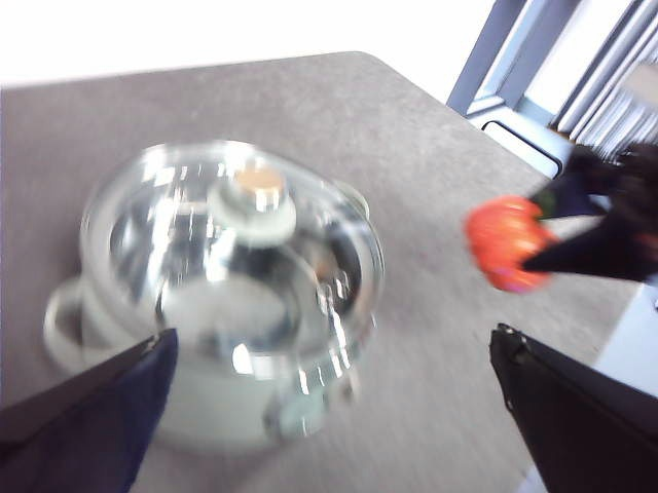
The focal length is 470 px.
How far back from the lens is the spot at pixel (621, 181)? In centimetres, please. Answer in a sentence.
From the viewpoint of this photo, the spot at pixel (621, 181) is 30.0 cm away.
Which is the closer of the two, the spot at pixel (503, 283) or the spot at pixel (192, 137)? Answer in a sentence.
Weighing the spot at pixel (503, 283) against the spot at pixel (192, 137) for camera distance, the nearer is the spot at pixel (503, 283).
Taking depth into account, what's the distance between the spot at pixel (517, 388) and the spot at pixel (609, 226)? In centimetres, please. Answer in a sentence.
From the spot at pixel (517, 388) to the spot at pixel (609, 226) it is 20.9 cm.
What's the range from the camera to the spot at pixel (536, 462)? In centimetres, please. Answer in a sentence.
The depth at the spot at pixel (536, 462) is 11.3 cm.
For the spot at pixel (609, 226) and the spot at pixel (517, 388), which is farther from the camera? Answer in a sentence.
Between the spot at pixel (609, 226) and the spot at pixel (517, 388), the object deeper in the scene is the spot at pixel (609, 226).
